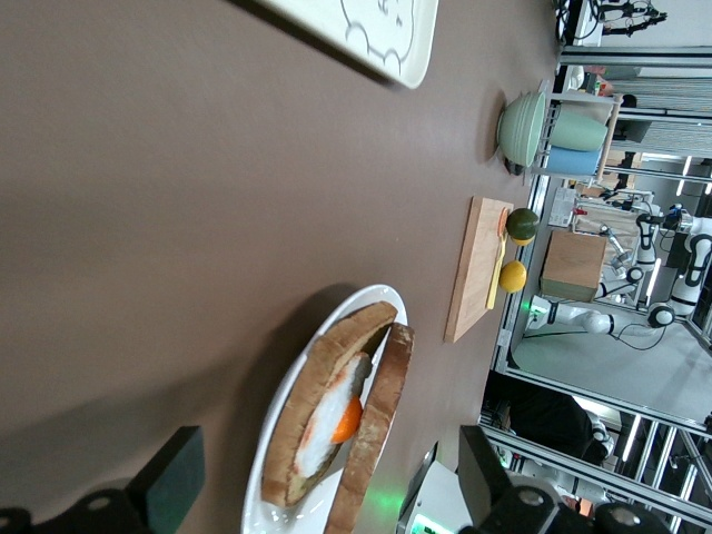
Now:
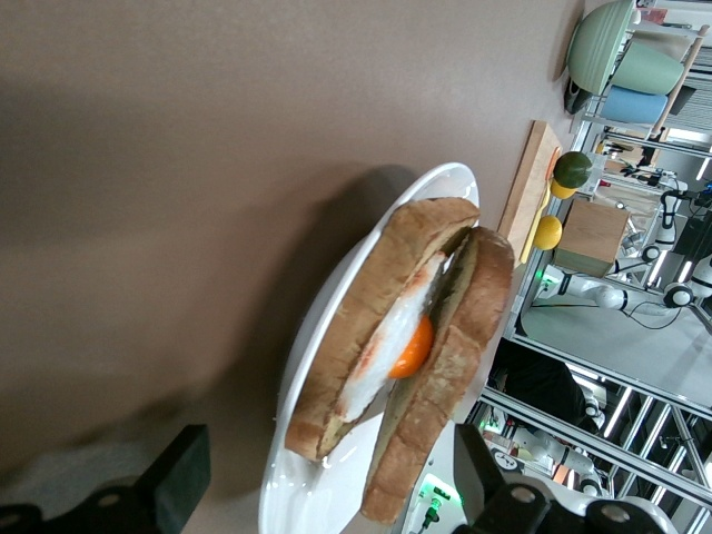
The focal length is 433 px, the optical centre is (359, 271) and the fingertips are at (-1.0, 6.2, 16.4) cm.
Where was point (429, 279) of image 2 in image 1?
[350, 375]
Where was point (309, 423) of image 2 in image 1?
[277, 481]
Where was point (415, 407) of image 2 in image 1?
[350, 463]
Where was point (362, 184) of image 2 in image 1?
[306, 307]
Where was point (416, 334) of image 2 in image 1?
[346, 411]
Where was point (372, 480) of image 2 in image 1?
[328, 519]
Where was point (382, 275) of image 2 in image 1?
[310, 381]
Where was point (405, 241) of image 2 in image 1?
[321, 361]
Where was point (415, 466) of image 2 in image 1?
[356, 506]
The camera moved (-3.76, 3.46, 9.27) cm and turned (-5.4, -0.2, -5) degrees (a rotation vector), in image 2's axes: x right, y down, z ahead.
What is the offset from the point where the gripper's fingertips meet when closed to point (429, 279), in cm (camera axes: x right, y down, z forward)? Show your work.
Same point in image 1: (350, 375)
Lens distortion: small
With the camera's turn undone = (350, 375) rotated by (5.4, 0.2, 5) degrees = (345, 332)
Parallax in x = 345 - 429 = -84 px
Pixels from centre = 345 - 359 = -14 px
Depth = (focal length * move right - pixels from centre * move ahead) / parallax = (433 * (-3.76) - (-14) * 9.27) / (-84) = (-1628.08 - (-129.78)) / (-84) = -1498.3 / (-84) = 17.8 cm
Right of the camera = (x - centre x) * depth / focal length = (429 - 359) * 17.8 / 433 = 2.9 cm
Down from the camera = (y - centre y) * depth / focal length = (279 - 271) * 17.8 / 433 = 0.3 cm
From the fingertips = (right, down, depth) - fingertips = (2.9, 0.3, 17.8) - (-1.0, 6.2, 16.4) = (3.9, -5.9, 1.4) cm
If I closed now, would that point be between the fingertips? no
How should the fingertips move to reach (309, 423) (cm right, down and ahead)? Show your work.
Same point in image 1: (277, 481)
Lens distortion: small
With the camera's turn undone = (277, 481) rotated by (5.4, 0.2, 5) degrees = (266, 425)
Parallax in x = 266 - 309 = -43 px
Pixels from centre = 266 - 359 = -93 px
Depth = (focal length * move right - pixels from centre * move ahead) / parallax = (433 * (-3.76) - (-93) * 9.27) / (-43) = (-1628.08 - (-862.11)) / (-43) = -765.97 / (-43) = 17.8 cm
Right of the camera = (x - centre x) * depth / focal length = (309 - 359) * 17.8 / 433 = -2.1 cm
Down from the camera = (y - centre y) * depth / focal length = (423 - 271) * 17.8 / 433 = 6.2 cm
From the fingertips = (right, down, depth) - fingertips = (-2.1, 6.2, 17.8) - (-1.0, 6.2, 16.4) = (-1.1, 0.0, 1.4) cm
If I closed now, would that point be between the fingertips? maybe
